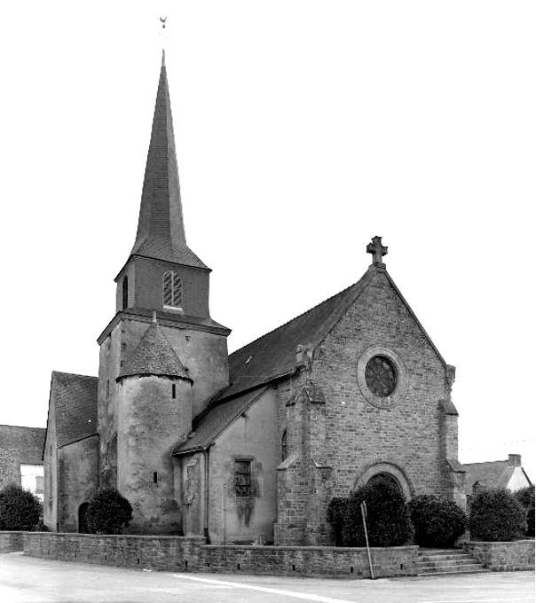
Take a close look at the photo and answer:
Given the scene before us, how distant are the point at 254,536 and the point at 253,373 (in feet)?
26.9

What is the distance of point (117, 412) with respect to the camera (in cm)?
3419

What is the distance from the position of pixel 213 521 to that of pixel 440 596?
41.1ft

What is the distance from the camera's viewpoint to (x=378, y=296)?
3109 centimetres

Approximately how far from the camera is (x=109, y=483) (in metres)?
34.0

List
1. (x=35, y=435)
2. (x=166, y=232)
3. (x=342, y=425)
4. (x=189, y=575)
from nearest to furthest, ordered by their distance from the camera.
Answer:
1. (x=189, y=575)
2. (x=342, y=425)
3. (x=166, y=232)
4. (x=35, y=435)

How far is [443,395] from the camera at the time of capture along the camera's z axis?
3192cm

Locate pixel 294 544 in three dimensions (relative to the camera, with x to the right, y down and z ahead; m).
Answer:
(0.96, 8.89, 26.97)

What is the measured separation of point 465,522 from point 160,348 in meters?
15.2

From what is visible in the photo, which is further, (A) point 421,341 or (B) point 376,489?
(A) point 421,341

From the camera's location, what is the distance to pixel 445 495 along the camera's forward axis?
3055 centimetres

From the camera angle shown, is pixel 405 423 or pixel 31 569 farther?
pixel 405 423

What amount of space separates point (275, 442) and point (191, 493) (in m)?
3.97

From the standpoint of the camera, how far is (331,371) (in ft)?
95.8

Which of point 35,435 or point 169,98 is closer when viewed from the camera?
point 169,98

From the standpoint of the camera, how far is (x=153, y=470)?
105 ft

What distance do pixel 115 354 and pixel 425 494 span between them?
53.8 ft

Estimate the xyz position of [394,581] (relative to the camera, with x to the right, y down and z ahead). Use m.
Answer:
(3.70, 8.19, 21.62)

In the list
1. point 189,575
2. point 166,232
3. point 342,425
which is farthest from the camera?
point 166,232

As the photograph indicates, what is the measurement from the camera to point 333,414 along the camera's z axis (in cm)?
2892

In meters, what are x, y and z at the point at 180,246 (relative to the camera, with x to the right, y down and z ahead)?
(-4.70, -2.98, 39.72)

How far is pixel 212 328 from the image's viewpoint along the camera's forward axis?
3825cm

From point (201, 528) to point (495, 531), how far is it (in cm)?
1116
